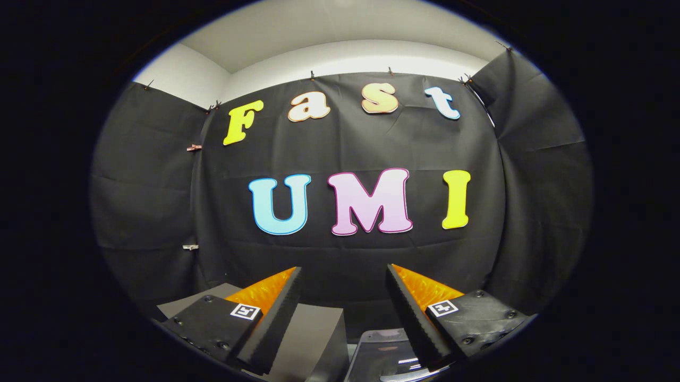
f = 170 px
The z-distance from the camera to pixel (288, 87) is 108.5 centimetres.
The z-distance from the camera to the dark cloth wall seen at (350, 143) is 97.5 centimetres.
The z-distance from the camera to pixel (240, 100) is 111.1 centimetres.
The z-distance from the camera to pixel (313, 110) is 102.7 centimetres.
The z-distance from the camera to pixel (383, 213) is 91.7 centimetres.
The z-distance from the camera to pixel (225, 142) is 106.3 centimetres.
